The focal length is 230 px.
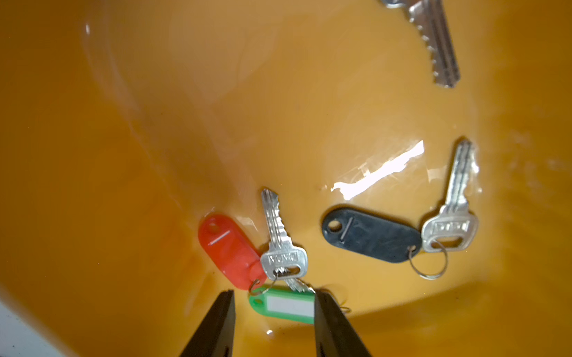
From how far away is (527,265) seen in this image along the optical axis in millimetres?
110

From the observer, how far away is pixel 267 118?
9.6cm

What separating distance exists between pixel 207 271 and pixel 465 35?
0.147 metres

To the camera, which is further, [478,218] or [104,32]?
[478,218]

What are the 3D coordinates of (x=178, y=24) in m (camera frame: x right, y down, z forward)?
(-0.040, -0.053, 0.082)

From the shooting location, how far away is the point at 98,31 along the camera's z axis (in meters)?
0.082

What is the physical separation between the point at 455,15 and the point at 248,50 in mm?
70

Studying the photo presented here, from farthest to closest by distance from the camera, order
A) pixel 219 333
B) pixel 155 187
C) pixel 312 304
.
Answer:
pixel 312 304 > pixel 155 187 > pixel 219 333

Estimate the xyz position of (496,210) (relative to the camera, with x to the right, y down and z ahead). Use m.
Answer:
(0.093, 0.013, 0.109)

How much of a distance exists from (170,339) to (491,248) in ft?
0.507

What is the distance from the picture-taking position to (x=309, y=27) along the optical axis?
0.082 meters

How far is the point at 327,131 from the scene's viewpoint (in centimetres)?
9.8

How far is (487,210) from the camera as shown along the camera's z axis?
0.111 m

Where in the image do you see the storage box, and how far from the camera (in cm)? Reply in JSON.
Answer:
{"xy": [155, 115], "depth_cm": 9.7}

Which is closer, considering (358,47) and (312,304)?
(358,47)

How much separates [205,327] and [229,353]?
2.3 cm

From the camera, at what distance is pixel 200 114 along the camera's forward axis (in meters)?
0.096

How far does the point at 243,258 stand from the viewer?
126mm
